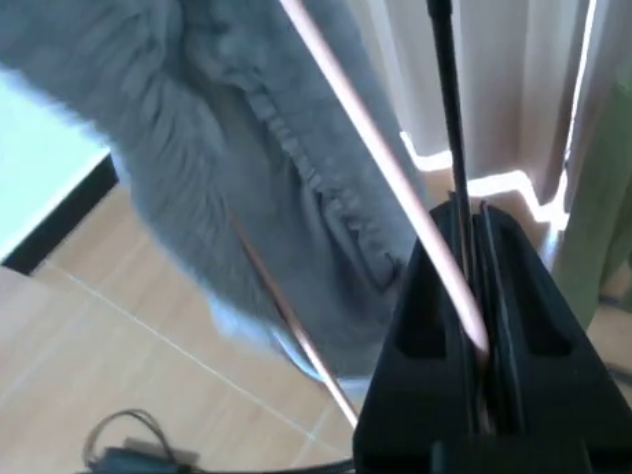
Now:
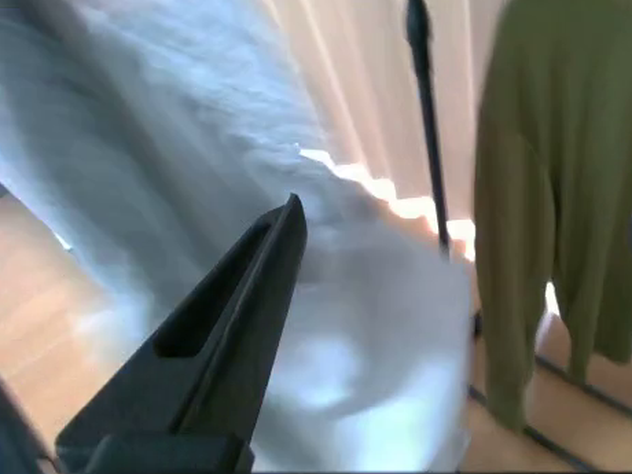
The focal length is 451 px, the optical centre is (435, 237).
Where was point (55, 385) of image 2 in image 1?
[45, 414]
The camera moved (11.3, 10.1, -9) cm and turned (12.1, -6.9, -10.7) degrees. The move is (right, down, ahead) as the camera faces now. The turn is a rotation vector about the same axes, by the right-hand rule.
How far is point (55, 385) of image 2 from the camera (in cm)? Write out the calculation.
Same point in image 1: (45, 414)
Lens distortion: small
Without the rotation = (45, 414) rotated by (-12.1, 6.9, 10.7) degrees = (69, 436)
Shift in y = 436 - 385 = 51 px
Pixels from centre = 436 - 237 = 199 px
Depth = (focal length × move down - pixels from centre × move ahead) / shift = (451 × 10.1 - 199 × (-9)) / 51 = (4555.1 - (-1791)) / 51 = 6346.1 / 51 = 124.4 cm
